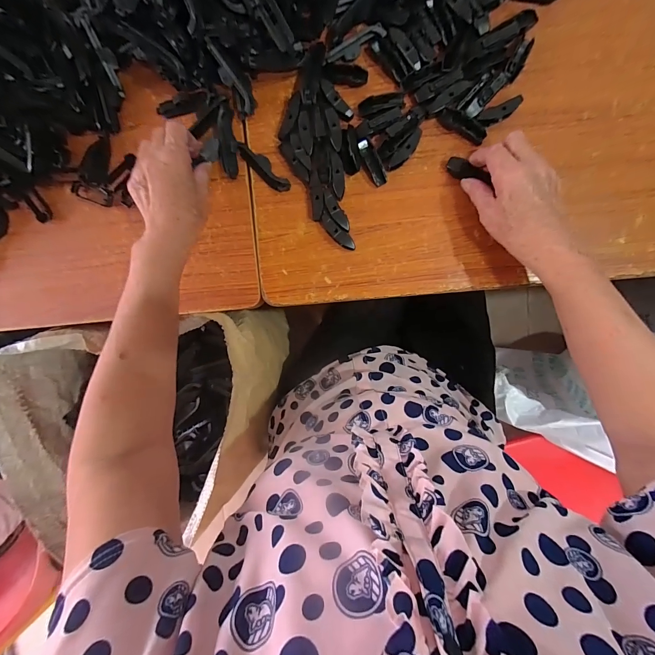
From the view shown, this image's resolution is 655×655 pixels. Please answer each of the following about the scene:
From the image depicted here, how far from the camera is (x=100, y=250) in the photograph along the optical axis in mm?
405

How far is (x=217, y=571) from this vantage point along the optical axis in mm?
224

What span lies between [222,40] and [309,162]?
0.466ft

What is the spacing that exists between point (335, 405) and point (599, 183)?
1.284 ft

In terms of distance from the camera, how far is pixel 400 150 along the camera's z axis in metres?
0.354

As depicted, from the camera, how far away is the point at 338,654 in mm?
154

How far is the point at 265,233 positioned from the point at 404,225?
0.544ft

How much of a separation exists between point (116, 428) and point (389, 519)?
9.28 inches

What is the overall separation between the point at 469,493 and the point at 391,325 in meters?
0.297

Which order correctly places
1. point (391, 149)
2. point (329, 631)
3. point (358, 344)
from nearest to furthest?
point (329, 631), point (391, 149), point (358, 344)

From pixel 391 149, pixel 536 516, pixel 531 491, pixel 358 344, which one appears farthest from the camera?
pixel 358 344

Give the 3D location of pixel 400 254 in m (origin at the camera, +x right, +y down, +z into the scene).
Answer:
(0.087, -0.087, 0.377)

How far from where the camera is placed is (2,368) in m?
0.393

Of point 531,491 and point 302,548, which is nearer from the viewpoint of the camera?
point 302,548

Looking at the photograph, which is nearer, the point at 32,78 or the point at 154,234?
the point at 154,234

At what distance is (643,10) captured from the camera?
0.335 metres

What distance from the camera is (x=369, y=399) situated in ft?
1.176

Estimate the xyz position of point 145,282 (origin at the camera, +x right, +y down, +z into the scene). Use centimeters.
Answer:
(-17.3, -4.2, 30.1)

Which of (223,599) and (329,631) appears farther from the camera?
(223,599)

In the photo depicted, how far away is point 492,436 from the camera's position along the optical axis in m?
0.444

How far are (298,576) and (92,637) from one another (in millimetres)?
114

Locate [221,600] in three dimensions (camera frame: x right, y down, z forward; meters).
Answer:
(-0.070, 0.179, 0.208)

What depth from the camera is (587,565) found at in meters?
0.206
